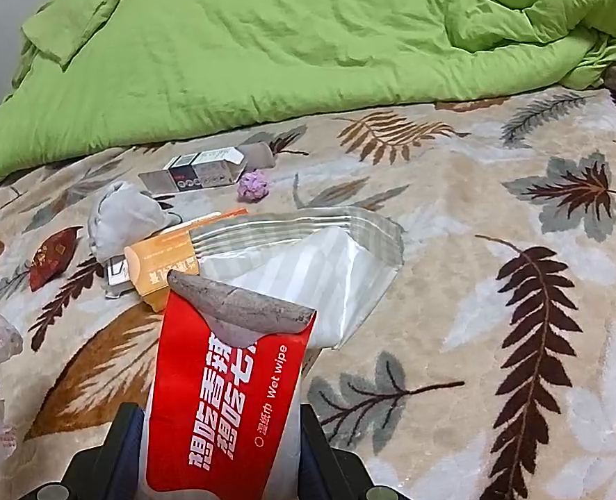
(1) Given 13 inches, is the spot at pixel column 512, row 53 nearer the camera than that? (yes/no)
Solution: no
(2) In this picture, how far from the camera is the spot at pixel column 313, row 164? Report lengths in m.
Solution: 0.449 metres
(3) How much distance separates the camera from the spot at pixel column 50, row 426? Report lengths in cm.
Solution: 22.6 centimetres
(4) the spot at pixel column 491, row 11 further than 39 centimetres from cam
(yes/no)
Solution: yes
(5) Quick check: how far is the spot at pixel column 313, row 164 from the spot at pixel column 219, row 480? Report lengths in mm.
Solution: 388 millimetres
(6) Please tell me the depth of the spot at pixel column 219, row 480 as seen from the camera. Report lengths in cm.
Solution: 9.0 centimetres
